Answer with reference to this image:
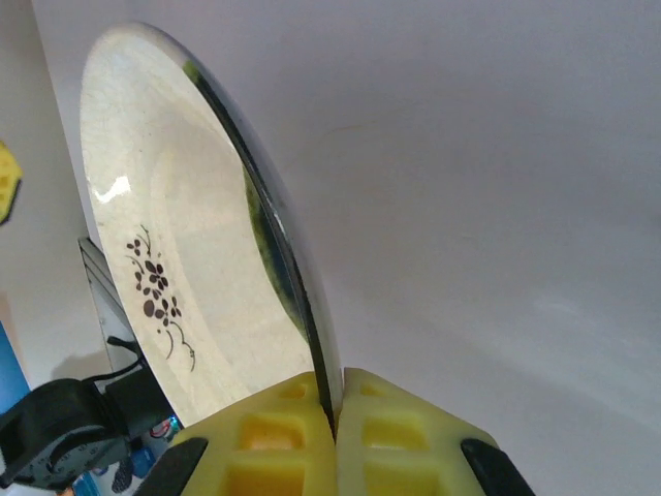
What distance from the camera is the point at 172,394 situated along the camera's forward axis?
0.174 m

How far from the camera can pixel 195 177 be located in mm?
141

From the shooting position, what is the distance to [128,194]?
0.161 meters

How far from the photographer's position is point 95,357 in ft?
2.356

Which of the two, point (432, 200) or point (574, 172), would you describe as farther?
point (432, 200)

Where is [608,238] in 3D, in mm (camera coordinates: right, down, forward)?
(74, -3, 107)

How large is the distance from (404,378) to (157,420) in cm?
33.6

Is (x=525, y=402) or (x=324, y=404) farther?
(x=525, y=402)

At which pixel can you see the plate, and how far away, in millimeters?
(196, 269), 160 millimeters

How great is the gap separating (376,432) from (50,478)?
412mm

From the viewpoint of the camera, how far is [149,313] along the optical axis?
6.94 inches

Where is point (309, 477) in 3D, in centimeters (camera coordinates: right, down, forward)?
(-0.3, 3.1, 5.4)

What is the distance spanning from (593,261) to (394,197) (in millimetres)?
69

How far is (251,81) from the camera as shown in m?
0.195

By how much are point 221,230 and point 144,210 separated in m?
0.040

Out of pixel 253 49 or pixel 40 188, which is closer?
pixel 253 49

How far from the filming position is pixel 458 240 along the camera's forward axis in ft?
0.459

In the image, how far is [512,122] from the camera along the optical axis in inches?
4.54
